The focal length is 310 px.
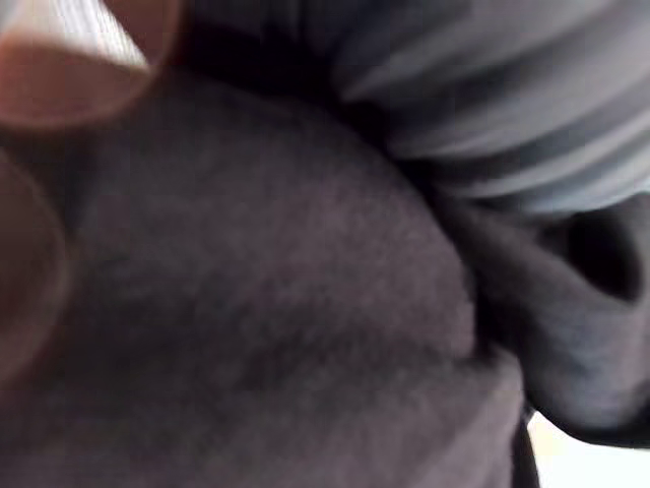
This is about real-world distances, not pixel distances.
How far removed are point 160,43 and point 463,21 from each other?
0.049 m

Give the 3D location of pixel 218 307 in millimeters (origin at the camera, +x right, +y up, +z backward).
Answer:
(-19, -9, -50)

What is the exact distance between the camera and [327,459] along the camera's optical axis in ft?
0.170

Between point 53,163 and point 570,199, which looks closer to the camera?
point 53,163

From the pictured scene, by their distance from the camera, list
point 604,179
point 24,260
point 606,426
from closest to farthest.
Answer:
point 24,260, point 604,179, point 606,426

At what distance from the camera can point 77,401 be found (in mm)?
40

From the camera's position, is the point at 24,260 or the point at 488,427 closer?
the point at 24,260

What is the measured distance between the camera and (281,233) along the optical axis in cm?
5.6

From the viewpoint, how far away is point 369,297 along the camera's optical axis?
0.063m

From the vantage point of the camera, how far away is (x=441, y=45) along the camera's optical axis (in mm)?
44

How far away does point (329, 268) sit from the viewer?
0.194ft

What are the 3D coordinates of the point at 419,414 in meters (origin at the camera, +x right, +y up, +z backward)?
(0.017, -0.032, -0.061)

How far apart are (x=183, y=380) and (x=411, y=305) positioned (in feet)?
0.147

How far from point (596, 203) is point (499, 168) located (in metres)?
0.022

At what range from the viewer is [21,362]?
32mm

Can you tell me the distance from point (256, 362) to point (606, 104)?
0.069 metres

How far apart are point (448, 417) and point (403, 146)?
0.056 meters

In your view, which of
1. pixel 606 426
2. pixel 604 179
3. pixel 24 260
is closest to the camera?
pixel 24 260

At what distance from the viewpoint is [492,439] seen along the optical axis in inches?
2.62

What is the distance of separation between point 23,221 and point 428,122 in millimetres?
59

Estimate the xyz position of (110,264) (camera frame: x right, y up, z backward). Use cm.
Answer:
(-3.3, -0.1, -4.5)

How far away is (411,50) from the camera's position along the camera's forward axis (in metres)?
0.046

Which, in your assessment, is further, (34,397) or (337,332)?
(337,332)
